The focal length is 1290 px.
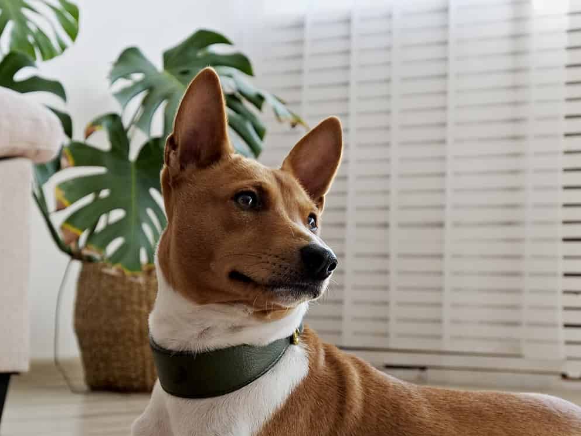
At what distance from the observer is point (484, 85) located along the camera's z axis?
4.86 m

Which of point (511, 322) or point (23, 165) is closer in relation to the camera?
point (23, 165)

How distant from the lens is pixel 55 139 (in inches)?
122

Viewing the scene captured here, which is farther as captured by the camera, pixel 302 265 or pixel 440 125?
pixel 440 125

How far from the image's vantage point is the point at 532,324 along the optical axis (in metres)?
4.68

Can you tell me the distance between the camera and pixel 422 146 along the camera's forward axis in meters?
5.02

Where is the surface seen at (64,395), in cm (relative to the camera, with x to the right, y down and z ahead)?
(-72, 56, 405)

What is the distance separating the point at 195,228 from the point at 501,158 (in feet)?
11.5

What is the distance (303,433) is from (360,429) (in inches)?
3.3

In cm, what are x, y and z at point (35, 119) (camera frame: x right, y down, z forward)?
(-60, -23, 302)

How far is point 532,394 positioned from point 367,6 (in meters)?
3.63

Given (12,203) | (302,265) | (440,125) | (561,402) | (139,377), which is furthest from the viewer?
(440,125)

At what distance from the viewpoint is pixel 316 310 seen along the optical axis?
17.2 ft

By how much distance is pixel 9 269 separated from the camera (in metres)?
3.04

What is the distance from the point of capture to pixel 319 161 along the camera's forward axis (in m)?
1.61

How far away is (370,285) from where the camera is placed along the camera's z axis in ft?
16.8

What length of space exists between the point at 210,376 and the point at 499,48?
3.61 metres

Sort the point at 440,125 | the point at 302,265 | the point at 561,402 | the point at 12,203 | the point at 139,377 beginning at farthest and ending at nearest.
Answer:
the point at 440,125 > the point at 139,377 > the point at 12,203 > the point at 561,402 > the point at 302,265

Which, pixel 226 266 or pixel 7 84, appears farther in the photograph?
pixel 7 84

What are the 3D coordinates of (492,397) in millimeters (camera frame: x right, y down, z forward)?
(262, 232, 1657)

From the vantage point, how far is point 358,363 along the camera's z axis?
1.63m

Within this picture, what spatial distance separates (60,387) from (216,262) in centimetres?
305

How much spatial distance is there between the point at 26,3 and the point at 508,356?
2152 mm
